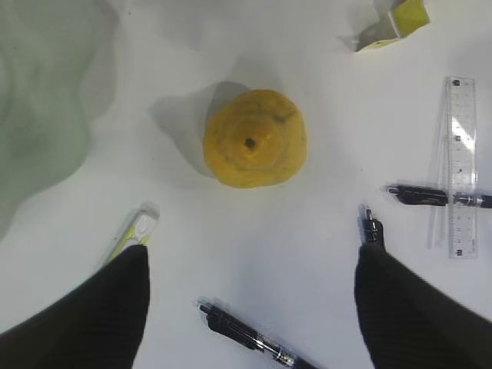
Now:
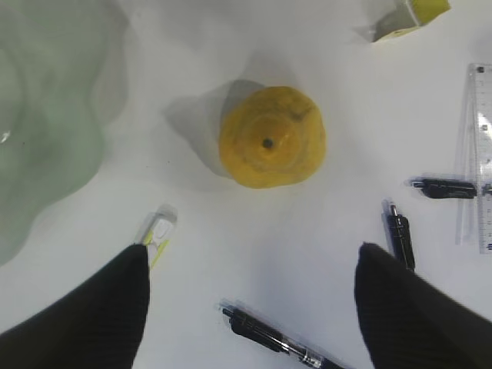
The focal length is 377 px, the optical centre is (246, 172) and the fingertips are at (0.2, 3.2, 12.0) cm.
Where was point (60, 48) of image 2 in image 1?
[51, 44]
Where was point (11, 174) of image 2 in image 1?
out of view
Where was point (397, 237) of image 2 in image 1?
[371, 240]
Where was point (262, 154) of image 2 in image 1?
[244, 154]
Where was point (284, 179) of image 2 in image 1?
[266, 180]
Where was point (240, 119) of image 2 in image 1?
[224, 119]
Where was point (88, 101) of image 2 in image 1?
[76, 97]
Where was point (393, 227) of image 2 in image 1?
[368, 230]
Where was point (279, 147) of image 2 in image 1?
[261, 147]
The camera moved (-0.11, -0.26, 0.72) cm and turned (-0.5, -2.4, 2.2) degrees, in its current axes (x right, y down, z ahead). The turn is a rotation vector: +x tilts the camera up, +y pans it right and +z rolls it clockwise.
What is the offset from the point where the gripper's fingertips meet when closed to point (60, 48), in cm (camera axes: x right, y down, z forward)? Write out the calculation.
Match in image 1: (51, 44)
Lens distortion: small
Without the rotation = (51, 44) rotated by (0.5, 2.4, -2.2) degrees = (65, 50)
Shift in x = 65 - 60 = 5 px, too small to triangulate
Depth ≈ 24.4 cm
Right of the camera ≈ -11.9 cm
Down from the camera ≈ -7.9 cm
From the fingertips = (right, down, depth) - fingertips = (-11.9, -7.9, 24.4) - (0.2, 3.2, 12.0) = (-12.1, -11.1, 12.4) cm
Between the fingers? no
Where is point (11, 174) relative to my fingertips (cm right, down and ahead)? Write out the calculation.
Match in image 1: out of view, so can't triangulate
Depth ≈ 25.2 cm
Right of the camera ≈ -15.5 cm
Down from the camera ≈ 0.1 cm
From the fingertips = (right, down, depth) - fingertips = (-15.5, 0.1, 25.2) - (0.2, 3.2, 12.0) = (-15.7, -3.1, 13.2) cm
Between the fingers? no
